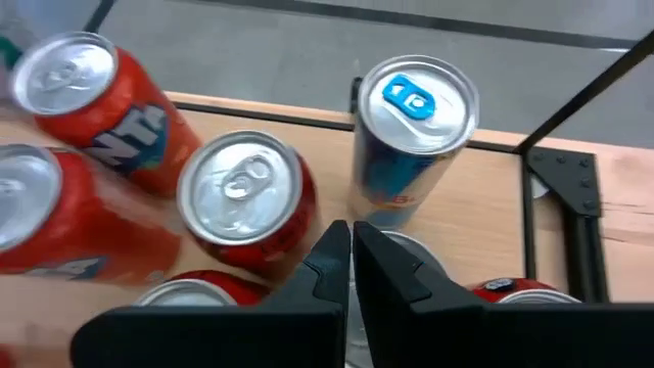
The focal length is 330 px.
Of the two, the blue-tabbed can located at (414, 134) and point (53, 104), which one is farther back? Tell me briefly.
point (53, 104)
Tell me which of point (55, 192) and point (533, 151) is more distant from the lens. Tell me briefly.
The more distant is point (533, 151).
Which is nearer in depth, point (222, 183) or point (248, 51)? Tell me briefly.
Going with point (222, 183).
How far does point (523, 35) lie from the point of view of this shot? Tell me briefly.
138.8 cm or so.
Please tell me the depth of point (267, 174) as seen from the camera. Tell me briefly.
Estimated at 14.7 cm.
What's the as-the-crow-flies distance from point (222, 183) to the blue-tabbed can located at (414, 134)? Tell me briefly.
Straight line: 8.5 cm.
